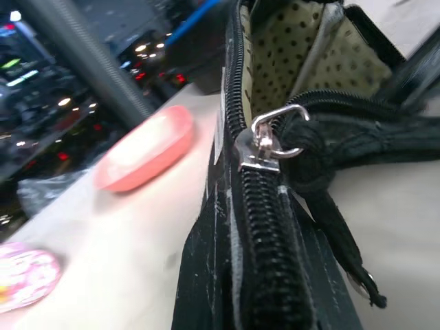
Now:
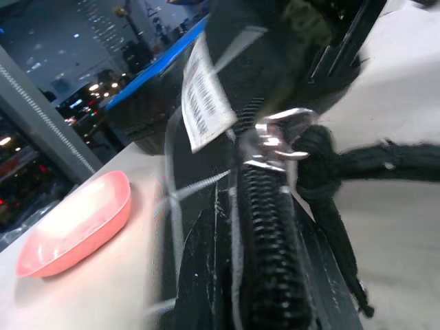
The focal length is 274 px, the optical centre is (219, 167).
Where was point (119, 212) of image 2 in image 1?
[183, 135]
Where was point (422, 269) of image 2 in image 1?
out of view
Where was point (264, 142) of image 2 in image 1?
moved
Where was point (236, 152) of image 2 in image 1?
on the gripper
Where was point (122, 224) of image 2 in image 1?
[184, 148]
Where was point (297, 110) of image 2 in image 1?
moved
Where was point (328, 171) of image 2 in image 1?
on the gripper
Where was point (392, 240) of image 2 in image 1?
out of view
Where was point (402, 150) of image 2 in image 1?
on the gripper
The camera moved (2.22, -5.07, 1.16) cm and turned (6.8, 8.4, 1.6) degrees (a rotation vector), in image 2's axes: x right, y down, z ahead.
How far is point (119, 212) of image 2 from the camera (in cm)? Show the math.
In image 1: (183, 135)
Lens distortion: small
With the camera's turn undone = (183, 135) rotated by (-6.8, -8.4, -1.6) degrees = (141, 169)
Shift in y = 169 - 212 = -43 px
Pixels from centre = 169 - 167 = 2 px
Depth = (focal length × move down - pixels from centre × move ahead) / shift = (274 × (-5.07) - 2 × 1.16) / (-43) = (-1389.18 - 2.32) / (-43) = -1391.5 / (-43) = 32.4 cm
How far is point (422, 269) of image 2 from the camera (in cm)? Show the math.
In image 1: out of view, so can't triangulate
Depth ≈ 13.8 cm
